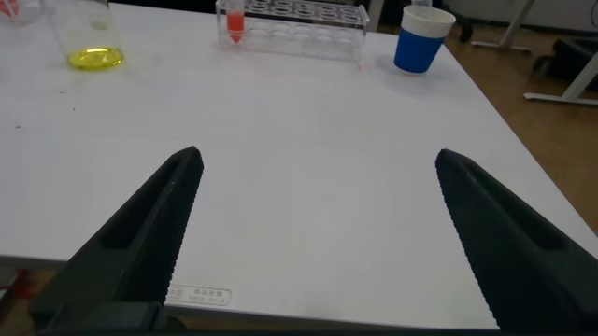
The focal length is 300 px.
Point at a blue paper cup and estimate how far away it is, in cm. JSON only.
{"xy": [426, 23], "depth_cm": 43.5}
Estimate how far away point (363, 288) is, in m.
0.232
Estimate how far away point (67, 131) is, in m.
0.327
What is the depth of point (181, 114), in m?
0.368
